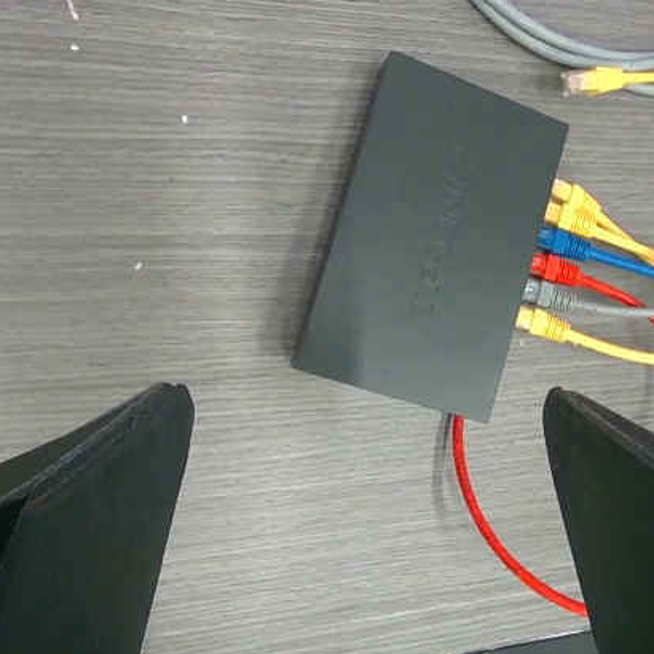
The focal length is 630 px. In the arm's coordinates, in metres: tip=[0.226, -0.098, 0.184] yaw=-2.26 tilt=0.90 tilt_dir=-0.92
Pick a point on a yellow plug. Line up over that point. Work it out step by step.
Yellow plug: at (590, 82)
Going straight down, the gripper lands at: (276, 353)
Error right in the image ≈ 0.157 m
Error up in the image ≈ 0.140 m
Image right, in the arm's axes = (cos(yaw), sin(yaw)) = (cos(-2.26), sin(-2.26)) = (-0.636, -0.772)
Image up, in the arm's axes = (-sin(yaw), cos(yaw)) = (0.772, -0.636)
Move = error right × image right + error up × image up = 0.157 × (-0.636, -0.772) + 0.140 × (0.772, -0.636) = (0.008, -0.210) m
New position = tip + move = (0.226, -0.098) + (0.008, -0.210) = (0.234, -0.308) m
Distance to move = √(0.008² + (-0.210)²) = 0.210 m
Lined up before moving (within 0.02 m)? 0.210 ≥ 0.02, so no
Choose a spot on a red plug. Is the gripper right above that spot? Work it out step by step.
Red plug: at (551, 268)
Going straight down, the gripper lands at: (276, 353)
Error right in the image ≈ 0.138 m
Error up in the image ≈ 0.043 m
Image right, in the arm's axes = (cos(yaw), sin(yaw)) = (cos(-2.26), sin(-2.26)) = (-0.636, -0.772)
Image up, in the arm's axes = (-sin(yaw), cos(yaw)) = (0.772, -0.636)
Move = error right × image right + error up × image up = 0.138 × (-0.636, -0.772) + 0.043 × (0.772, -0.636) = (-0.055, -0.134) m
New position = tip + move = (0.226, -0.098) + (-0.055, -0.134) = (0.171, -0.232) m
Distance to move = √((-0.055)² + (-0.134)²) = 0.145 m
Lined up (within 0.02 m)? 0.145 ≥ 0.02, so no
